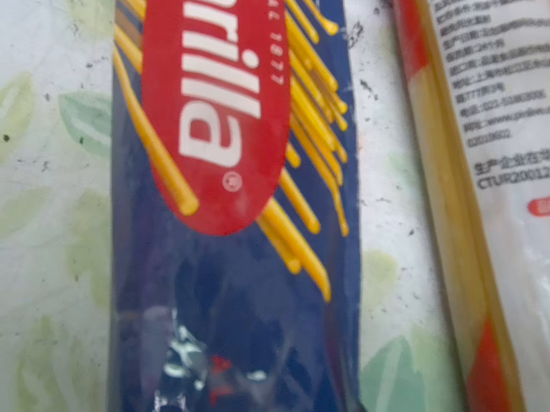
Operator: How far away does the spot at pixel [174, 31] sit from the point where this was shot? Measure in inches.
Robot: 2.9 inches
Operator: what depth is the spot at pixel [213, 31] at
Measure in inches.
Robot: 3.0 inches
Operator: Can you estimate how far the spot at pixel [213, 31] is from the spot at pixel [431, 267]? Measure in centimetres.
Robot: 9.8 centimetres
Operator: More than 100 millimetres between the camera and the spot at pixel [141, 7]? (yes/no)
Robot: no
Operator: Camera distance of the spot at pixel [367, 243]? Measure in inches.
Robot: 4.7 inches
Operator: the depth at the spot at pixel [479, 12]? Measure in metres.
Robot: 0.110 metres
